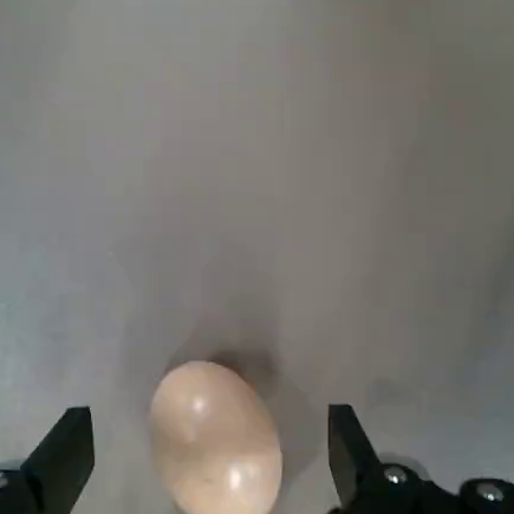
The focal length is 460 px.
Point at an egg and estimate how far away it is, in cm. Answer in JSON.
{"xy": [214, 444], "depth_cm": 14.3}
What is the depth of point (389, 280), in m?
0.182
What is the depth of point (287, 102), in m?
0.188
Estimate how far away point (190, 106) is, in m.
0.189
